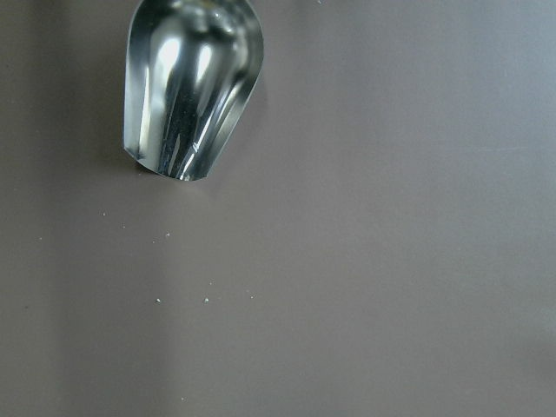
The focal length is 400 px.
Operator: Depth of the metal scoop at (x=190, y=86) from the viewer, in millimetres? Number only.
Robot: 303
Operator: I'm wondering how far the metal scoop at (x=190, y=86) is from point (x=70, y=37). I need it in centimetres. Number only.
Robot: 11
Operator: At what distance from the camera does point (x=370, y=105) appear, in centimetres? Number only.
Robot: 34
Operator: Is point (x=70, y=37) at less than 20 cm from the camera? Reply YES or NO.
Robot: NO
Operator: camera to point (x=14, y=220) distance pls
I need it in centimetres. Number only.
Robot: 32
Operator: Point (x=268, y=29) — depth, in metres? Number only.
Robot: 0.33
